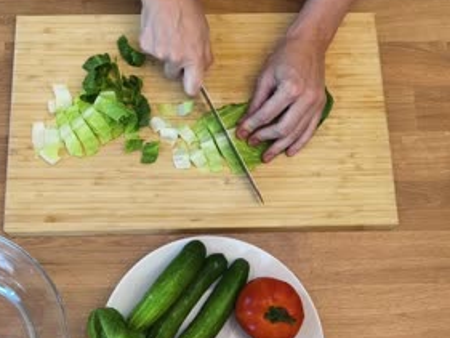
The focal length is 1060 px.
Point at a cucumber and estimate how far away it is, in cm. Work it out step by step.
Pixel: (168, 285)
Edge pixels: (133, 329), (202, 242)
Size in the image = √((202 − 133)² + (329 − 242)²) = 111 px
True size ≈ 15.7 cm
Distance from the camera = focal length × true size / size in the image = 1060 × 15.7 / 111 = 149.9 cm
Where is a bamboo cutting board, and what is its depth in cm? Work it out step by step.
Pixel: (192, 194)
Edge pixels: (10, 136), (388, 143)
Size in the image = √((388 − 10)² + (143 − 136)²) = 378 px
True size ≈ 58.0 cm
Distance from the camera = focal length × true size / size in the image = 1060 × 58.0 / 378 = 162.6 cm
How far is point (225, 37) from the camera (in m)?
1.70
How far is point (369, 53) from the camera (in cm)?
170.8
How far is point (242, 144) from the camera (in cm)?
163.0
